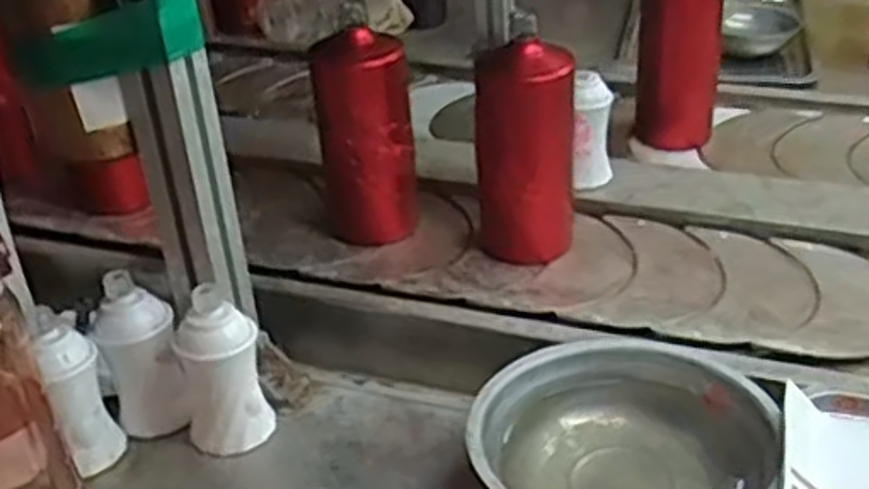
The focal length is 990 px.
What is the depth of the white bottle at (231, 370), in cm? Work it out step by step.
Opposite edges: (204, 283), (239, 455)
Actual size ≈ 12.1 cm
Size in the image = √((239 - 204)² + (455 - 283)²) = 176 px
Depth = focal length · actual size / size in the image = 990 · 12.1 / 176 = 68.1 cm
